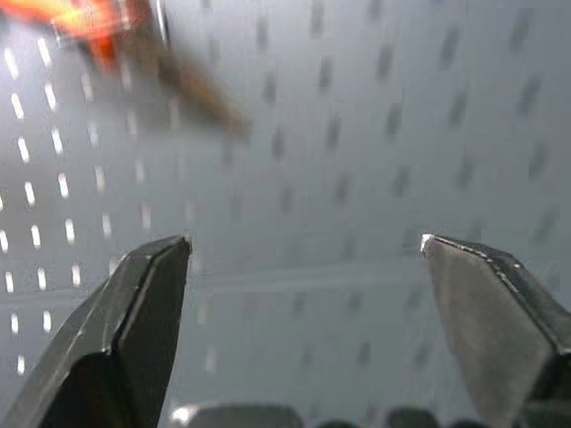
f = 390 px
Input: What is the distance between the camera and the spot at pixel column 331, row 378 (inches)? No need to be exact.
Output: around 7 inches
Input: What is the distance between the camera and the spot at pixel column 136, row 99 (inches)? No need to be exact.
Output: around 6 inches
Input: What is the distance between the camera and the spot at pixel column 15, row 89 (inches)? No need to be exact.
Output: around 7 inches
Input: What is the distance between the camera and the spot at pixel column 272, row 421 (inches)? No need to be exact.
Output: around 2 inches
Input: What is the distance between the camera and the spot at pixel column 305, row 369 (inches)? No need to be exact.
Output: around 7 inches
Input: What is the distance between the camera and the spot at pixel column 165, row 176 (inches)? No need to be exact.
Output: around 6 inches
